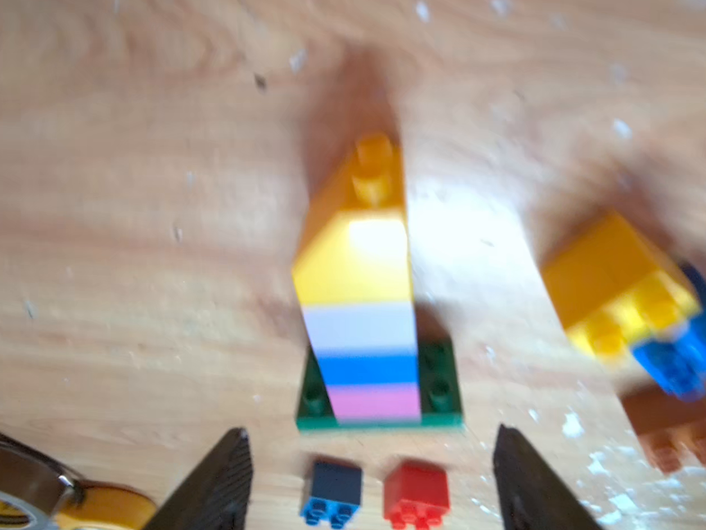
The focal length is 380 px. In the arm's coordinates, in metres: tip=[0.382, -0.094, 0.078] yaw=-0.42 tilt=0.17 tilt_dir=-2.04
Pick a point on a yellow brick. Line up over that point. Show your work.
Yellow brick: at (619, 290)
Where the gripper would land: (368, 373)
Error right in the picture: about 0.072 m
Error up in the picture: about 0.019 m
Picture right, in the arm's axes = (cos(yaw), sin(yaw)) = (cos(-0.42), sin(-0.42)) = (0.913, -0.408)
Picture up, in the arm's axes = (-sin(yaw), cos(yaw)) = (0.408, 0.913)
Move = error right * picture right + error up * picture up = 0.072 * (0.913, -0.408) + 0.019 * (0.408, 0.913) = (0.073, -0.012) m
New position = tip + move = (0.382, -0.094) + (0.073, -0.012) = (0.455, -0.106) m
Length of the move = sqrt(0.073^2 + (-0.012)^2) = 0.074 m
Lined up to begin with (within 0.02 m)? 0.074 >= 0.02, so no
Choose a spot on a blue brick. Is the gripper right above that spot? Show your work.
Blue brick: at (334, 501)
Where the gripper would land: (368, 373)
Error right in the picture: about -0.022 m
Error up in the picture: about -0.155 m
Picture right, in the arm's axes = (cos(yaw), sin(yaw)) = (cos(-0.42), sin(-0.42)) = (0.913, -0.408)
Picture up, in the arm's axes = (-sin(yaw), cos(yaw)) = (0.408, 0.913)
Move = error right * picture right + error up * picture up = -0.022 * (0.913, -0.408) + (-0.155) * (0.408, 0.913) = (-0.083, -0.133) m
New position = tip + move = (0.382, -0.094) + (-0.083, -0.133) = (0.299, -0.227) m
Length of the move = sqrt((-0.083)^2 + (-0.133)^2) = 0.157 m
Lined up (within 0.02 m)? 0.157 >= 0.02, so no
